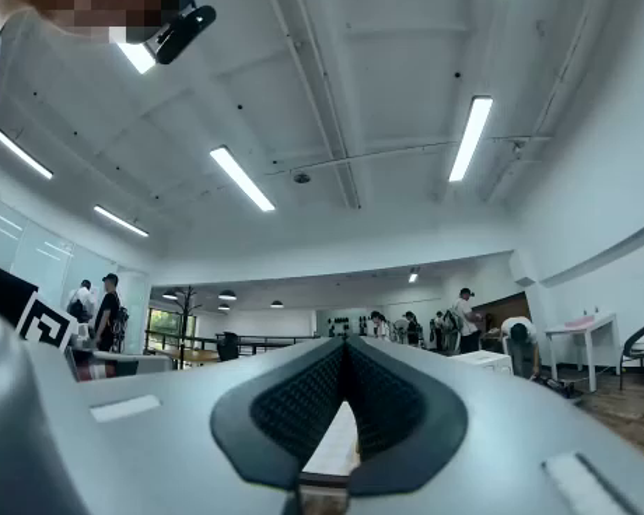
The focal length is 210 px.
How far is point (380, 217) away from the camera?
12.452 feet

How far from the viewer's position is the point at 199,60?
1.56 meters

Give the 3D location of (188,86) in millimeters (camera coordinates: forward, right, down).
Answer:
(1836, -1649, -1937)

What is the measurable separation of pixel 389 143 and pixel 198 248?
4.77 m

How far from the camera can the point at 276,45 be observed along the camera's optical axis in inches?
58.16

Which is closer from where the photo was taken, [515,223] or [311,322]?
[515,223]

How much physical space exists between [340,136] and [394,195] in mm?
1758

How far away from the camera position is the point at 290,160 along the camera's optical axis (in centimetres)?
305.2

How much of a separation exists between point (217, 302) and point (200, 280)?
1875 millimetres

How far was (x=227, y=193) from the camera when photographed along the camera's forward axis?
12.659 ft

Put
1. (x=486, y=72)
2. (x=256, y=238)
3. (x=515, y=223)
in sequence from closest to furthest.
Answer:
1. (x=486, y=72)
2. (x=515, y=223)
3. (x=256, y=238)

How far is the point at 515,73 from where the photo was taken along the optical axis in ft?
3.93

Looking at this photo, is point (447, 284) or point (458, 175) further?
point (447, 284)

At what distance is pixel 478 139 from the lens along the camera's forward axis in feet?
5.36

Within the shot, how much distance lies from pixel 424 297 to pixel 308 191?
163.07 inches

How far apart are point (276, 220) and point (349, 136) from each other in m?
2.52

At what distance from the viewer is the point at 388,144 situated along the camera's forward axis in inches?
102.50

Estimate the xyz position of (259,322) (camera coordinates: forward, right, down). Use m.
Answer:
(5.780, -1.732, 1.807)

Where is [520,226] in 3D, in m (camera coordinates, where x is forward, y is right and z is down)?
(2.783, 3.502, -0.482)

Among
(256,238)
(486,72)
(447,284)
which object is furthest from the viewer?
(447,284)

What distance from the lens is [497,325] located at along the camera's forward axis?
3.96m

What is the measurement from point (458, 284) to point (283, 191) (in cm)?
504.2

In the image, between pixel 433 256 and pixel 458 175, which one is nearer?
pixel 458 175
